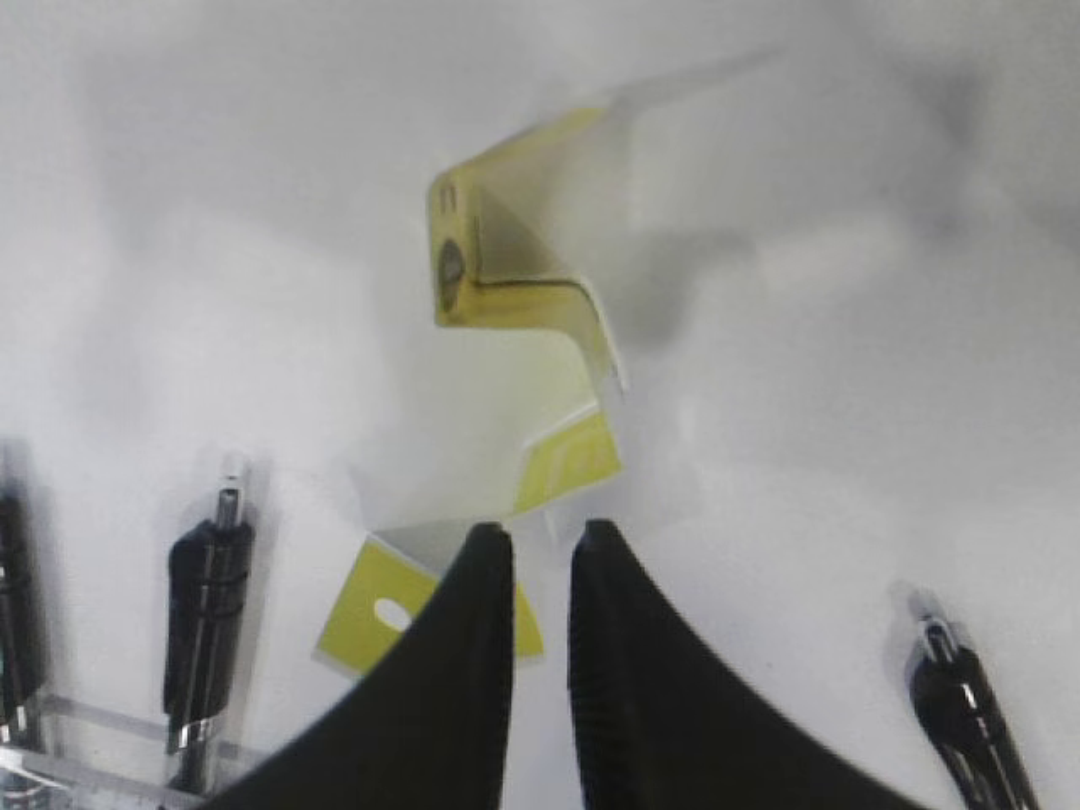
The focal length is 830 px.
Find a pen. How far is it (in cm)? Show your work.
Location: (954, 701)
Opposite edges: (927, 735), (998, 706)
Apparent size = √((998 − 927)² + (735 − 706)²) = 77 px
Actual size ≈ 1.6 cm
Distance from the camera = focal length × actual size ÷ apparent size = 830 × 1.6 ÷ 77 = 17.2 cm
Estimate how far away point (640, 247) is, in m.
0.152
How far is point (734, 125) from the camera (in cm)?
14.5
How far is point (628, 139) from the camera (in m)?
0.146
